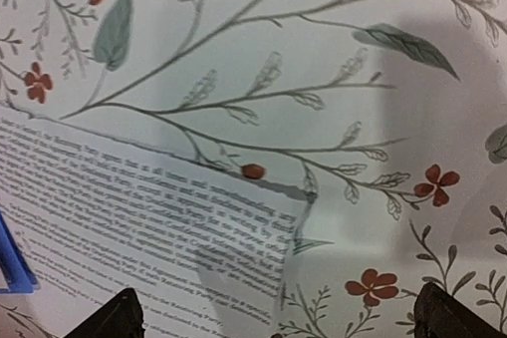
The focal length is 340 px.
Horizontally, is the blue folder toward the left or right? left
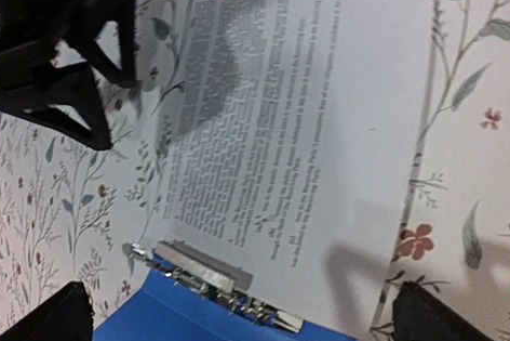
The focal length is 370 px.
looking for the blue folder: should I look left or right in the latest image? left
